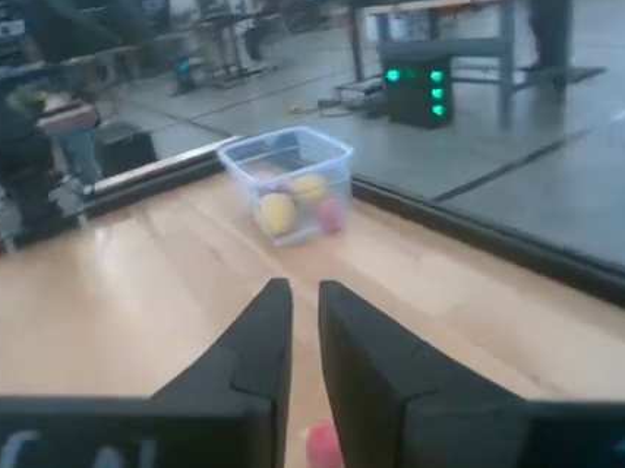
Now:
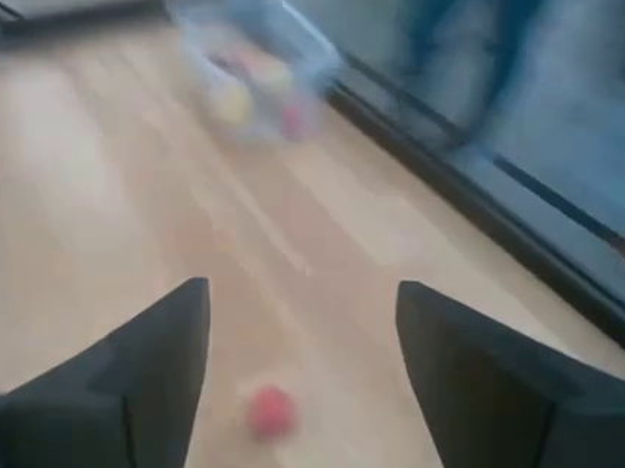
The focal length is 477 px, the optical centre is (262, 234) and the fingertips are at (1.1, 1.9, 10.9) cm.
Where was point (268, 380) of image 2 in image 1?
[326, 423]
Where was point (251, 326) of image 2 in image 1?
[306, 381]
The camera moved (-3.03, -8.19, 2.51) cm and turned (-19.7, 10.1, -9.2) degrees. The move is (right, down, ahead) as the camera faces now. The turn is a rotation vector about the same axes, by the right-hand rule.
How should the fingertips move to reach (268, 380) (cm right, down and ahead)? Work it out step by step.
Match in image 1: (326, 423)
Lens distortion: small
Corrected for the turn = (326, 423) rotated by (19.7, -10.1, 9.2) degrees = (223, 250)
Parallax in y = 250 - 380 = -130 px
Pixels from centre = 250 - 234 = 16 px
Depth = (focal length · move down - pixels from centre · move ahead) / parallax = (477 · (-8.19) - 16 · 2.51) / (-130) = (-3906.63 - 40.16) / (-130) = -3946.79 / (-130) = 30.4 cm
Right of the camera = (x - centre x) · depth / focal length = (268 - 262) · 30.4 / 477 = 0.4 cm
Down from the camera = (y - centre y) · depth / focal length = (380 - 234) · 30.4 / 477 = 9.3 cm
Offset = (right, down, depth) - fingertips = (0.4, 9.3, 30.4) - (1.1, 1.9, 10.9) = (-0.7, 7.4, 19.5) cm
Between the fingers? no
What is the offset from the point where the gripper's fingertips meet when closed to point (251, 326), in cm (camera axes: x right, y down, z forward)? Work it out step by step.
Match in image 1: (306, 381)
Lens distortion: small
Corrected for the turn = (306, 381) rotated by (19.7, -10.1, 9.2) degrees = (211, 211)
Parallax in y = 211 - 326 = -115 px
Pixels from centre = 211 - 234 = -23 px
Depth = (focal length · move down - pixels from centre · move ahead) / parallax = (477 · (-8.19) - (-23) · 2.51) / (-115) = (-3906.63 - (-57.73)) / (-115) = -3848.9 / (-115) = 33.5 cm
Right of the camera = (x - centre x) · depth / focal length = (251 - 262) · 33.5 / 477 = -0.8 cm
Down from the camera = (y - centre y) · depth / focal length = (326 - 234) · 33.5 / 477 = 6.5 cm
Offset = (right, down, depth) - fingertips = (-0.8, 6.5, 33.5) - (1.1, 1.9, 10.9) = (-1.9, 4.6, 22.6) cm
Between the fingers? no
